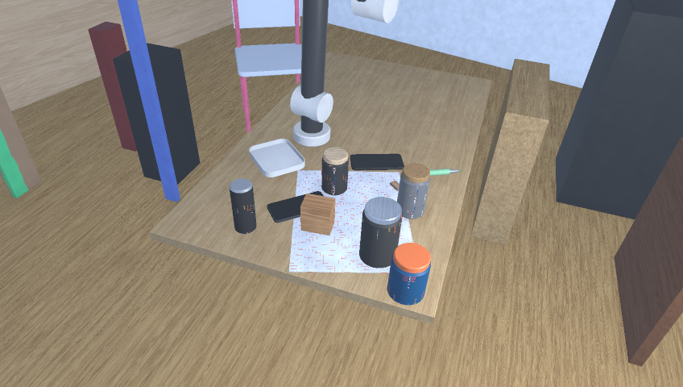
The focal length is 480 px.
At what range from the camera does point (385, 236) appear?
1.02 metres

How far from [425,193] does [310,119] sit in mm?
453

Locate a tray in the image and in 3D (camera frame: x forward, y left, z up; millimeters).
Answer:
(276, 157), at (1415, 191, 106)

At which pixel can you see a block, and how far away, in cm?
(317, 214), 113.0 cm

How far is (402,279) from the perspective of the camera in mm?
961

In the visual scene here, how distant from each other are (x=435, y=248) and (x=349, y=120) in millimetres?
627

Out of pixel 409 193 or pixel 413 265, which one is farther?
pixel 409 193

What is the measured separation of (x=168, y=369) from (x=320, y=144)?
1058mm

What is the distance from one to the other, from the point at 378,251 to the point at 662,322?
1.33 m

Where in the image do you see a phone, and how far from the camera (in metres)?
[376, 162], 1.406 metres

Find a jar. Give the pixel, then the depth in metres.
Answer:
(379, 231), 1.011 metres

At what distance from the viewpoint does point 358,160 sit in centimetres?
140.9

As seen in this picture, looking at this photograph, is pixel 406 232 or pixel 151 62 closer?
pixel 406 232

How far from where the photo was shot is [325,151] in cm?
124.3

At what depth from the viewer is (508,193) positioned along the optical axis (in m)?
2.23

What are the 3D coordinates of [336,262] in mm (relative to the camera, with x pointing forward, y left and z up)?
(1096, 12, -157)

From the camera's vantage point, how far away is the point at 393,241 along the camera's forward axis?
40.92 inches

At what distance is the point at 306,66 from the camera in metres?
1.35

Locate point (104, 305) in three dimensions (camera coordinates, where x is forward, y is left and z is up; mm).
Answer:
(2028, 1002, -475)

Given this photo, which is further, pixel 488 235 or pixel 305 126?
pixel 488 235

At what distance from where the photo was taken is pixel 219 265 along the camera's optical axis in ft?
7.32
